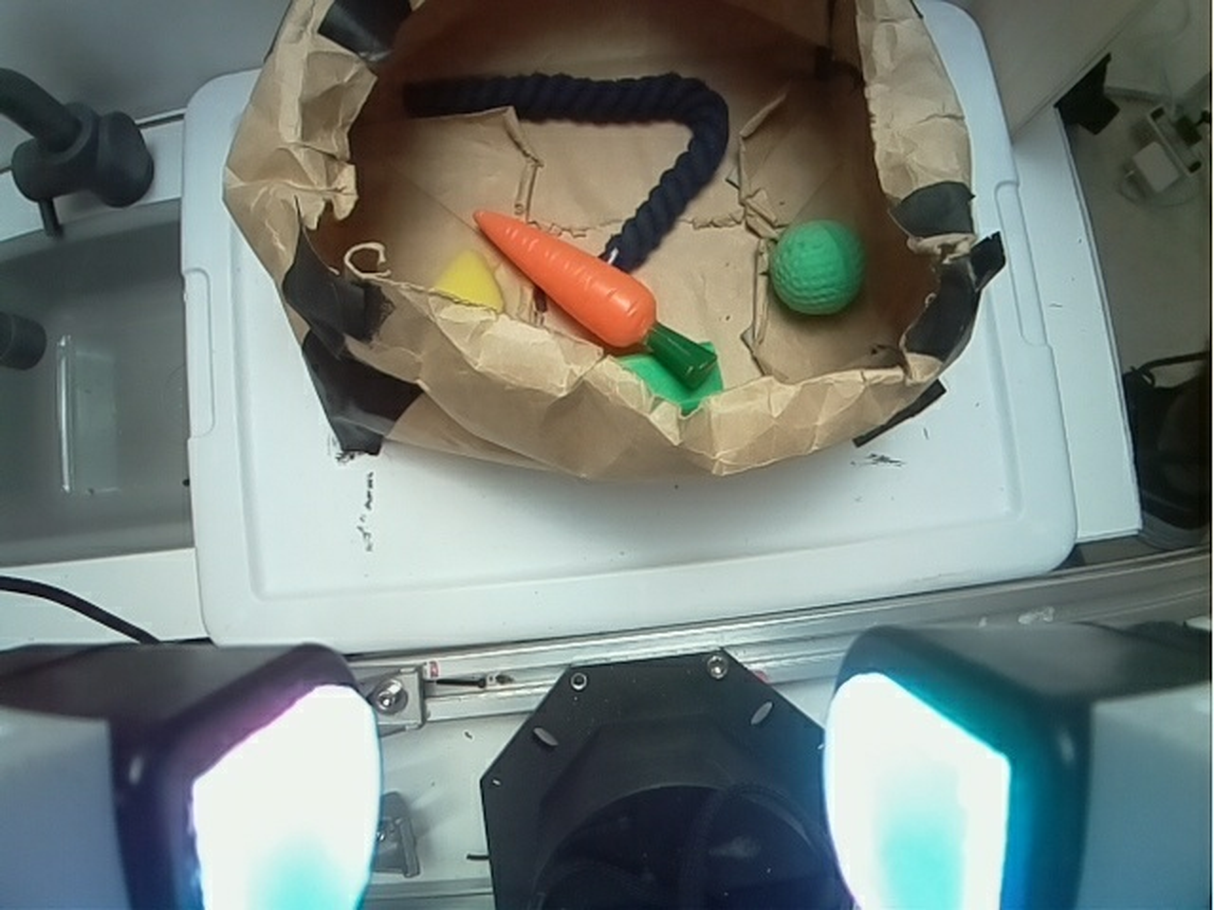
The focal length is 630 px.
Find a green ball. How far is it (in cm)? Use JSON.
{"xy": [818, 268], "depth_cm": 26.1}
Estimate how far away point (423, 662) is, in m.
0.29
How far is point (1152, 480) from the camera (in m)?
0.29
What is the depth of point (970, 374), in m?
0.29
